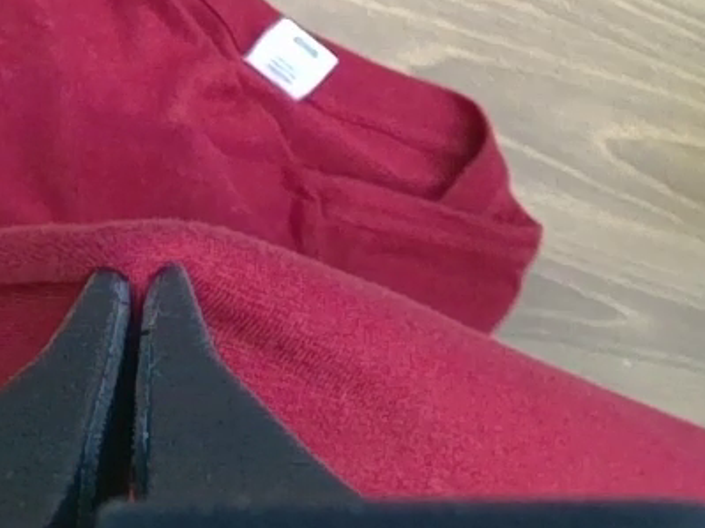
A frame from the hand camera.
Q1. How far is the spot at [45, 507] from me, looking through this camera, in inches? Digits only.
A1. 2.9

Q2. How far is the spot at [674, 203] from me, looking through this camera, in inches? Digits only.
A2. 21.2

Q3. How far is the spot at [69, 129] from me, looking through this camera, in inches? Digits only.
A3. 13.6

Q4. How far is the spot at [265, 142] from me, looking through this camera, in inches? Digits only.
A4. 15.5

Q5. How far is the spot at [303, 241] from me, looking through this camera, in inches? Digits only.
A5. 15.7

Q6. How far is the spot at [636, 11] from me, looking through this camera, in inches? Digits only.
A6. 21.1

